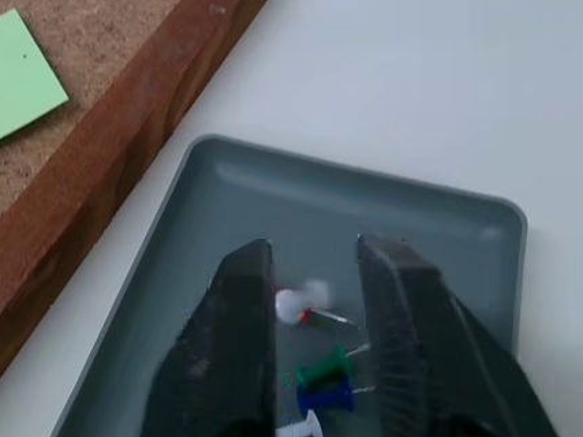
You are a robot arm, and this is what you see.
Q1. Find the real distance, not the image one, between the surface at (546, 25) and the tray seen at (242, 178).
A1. Close to 127 millimetres.

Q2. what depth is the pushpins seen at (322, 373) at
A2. The camera is 127 millimetres from the pushpins seen at (322, 373).

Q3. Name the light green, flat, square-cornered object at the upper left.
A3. A sticky note

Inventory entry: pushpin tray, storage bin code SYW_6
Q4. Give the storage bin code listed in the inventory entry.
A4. The storage bin code is SYW_6.

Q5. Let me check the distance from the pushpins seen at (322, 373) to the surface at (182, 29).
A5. 113 millimetres or so.

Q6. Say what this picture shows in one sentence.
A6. A gripper's dark fingers reach over a grey tray holding a few colored pushpins, beside a wood-framed cork board on a white surface.

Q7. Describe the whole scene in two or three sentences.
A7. A grey tray with rounded corners sits on a white surface, with white, green and blue pushpins inside it. Two dark gripper fingers extend over the tray from the bottom of the view. At the upper left is part of a cork board with a brown wooden frame and a green sticky note on it.

